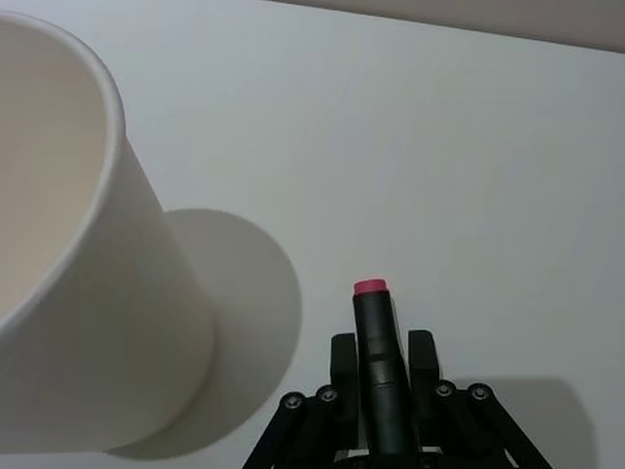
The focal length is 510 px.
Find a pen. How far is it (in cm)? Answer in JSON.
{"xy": [380, 365], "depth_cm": 15.0}
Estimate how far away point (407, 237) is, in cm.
20.5
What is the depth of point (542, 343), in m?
0.181
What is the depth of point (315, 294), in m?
0.194
